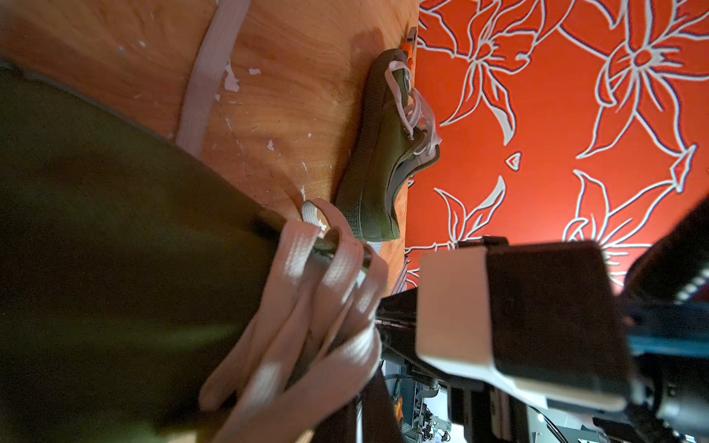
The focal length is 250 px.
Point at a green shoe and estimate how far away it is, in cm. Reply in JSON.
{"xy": [397, 140], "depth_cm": 28.0}
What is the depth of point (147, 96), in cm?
10.5
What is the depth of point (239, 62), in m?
0.145
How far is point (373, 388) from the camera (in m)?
0.071
